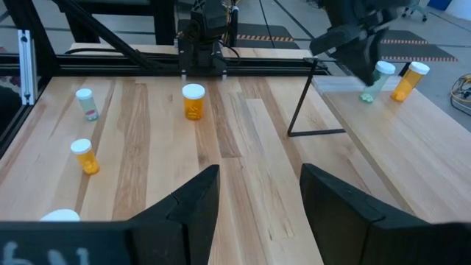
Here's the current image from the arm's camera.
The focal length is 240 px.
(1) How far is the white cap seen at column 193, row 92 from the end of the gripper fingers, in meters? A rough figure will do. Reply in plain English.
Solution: Measured at the fingertips, my distance to the white cap seen at column 193, row 92 is 0.40 m.
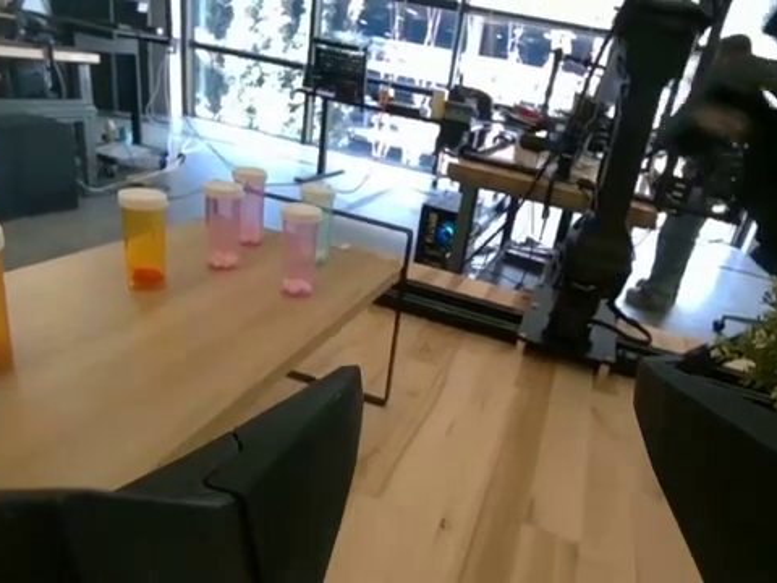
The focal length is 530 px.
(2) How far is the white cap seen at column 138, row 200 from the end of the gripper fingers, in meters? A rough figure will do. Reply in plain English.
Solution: Measured at the fingertips, my distance to the white cap seen at column 138, row 200 is 0.30 m.
